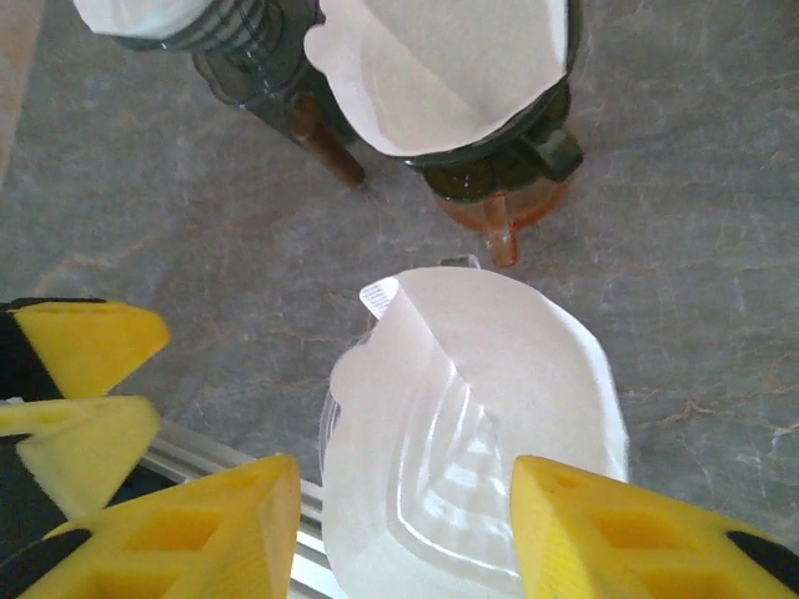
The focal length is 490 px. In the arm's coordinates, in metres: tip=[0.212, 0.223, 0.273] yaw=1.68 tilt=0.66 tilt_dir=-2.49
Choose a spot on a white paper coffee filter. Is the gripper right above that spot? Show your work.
White paper coffee filter: at (440, 381)
Spot straight below the gripper: (546, 381)
Offset right in the image ≈ -0.021 m
Offset up in the image ≈ 0.011 m
Image right, in the arm's axes = (cos(yaw), sin(yaw)) = (cos(1.68), sin(1.68)) = (-0.109, 0.994)
Image up, in the arm's axes = (-sin(yaw), cos(yaw)) = (-0.994, -0.109)
Move = offset right × image right + offset up × image up = -0.021 × (-0.109, 0.994) + 0.011 × (-0.994, -0.109) = (-0.009, -0.022) m
New position = tip + move = (0.212, 0.223) + (-0.009, -0.022) = (0.203, 0.201) m
Length of the move = √((-0.009)² + (-0.022)²) = 0.024 m
Lined up (within 0.02 m)? 0.024 ≥ 0.02, so no
